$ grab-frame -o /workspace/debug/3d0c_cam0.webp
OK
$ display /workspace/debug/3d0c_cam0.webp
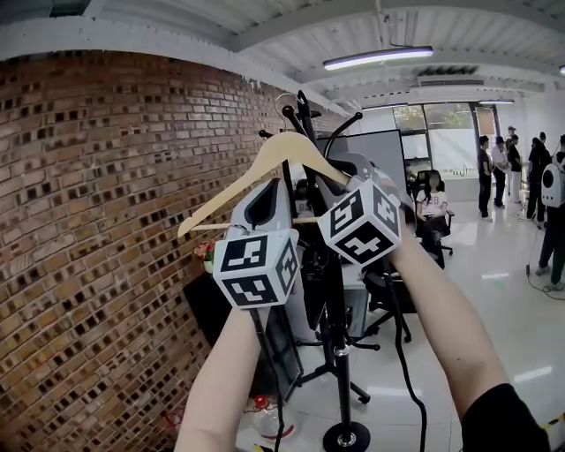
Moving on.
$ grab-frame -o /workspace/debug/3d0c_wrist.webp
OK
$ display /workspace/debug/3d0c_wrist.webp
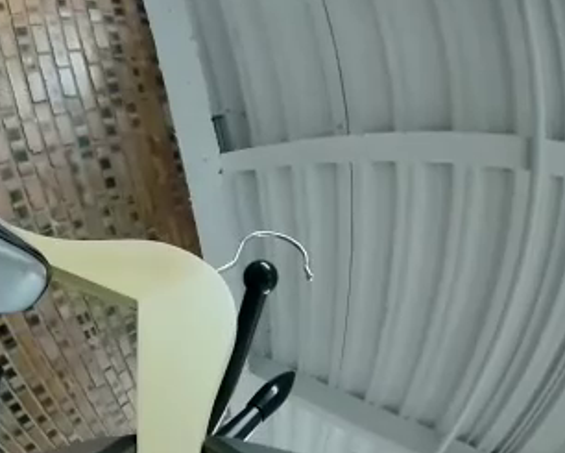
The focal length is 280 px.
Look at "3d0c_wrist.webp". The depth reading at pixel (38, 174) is 72 cm.
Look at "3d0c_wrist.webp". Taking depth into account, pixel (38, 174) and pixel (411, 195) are 142 cm apart.
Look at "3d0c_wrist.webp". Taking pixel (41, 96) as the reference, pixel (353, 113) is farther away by 55 cm.
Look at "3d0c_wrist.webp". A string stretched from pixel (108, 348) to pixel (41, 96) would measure 103 cm.
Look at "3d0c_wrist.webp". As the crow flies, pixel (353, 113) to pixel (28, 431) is 191 cm.
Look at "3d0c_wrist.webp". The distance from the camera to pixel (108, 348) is 93 cm.
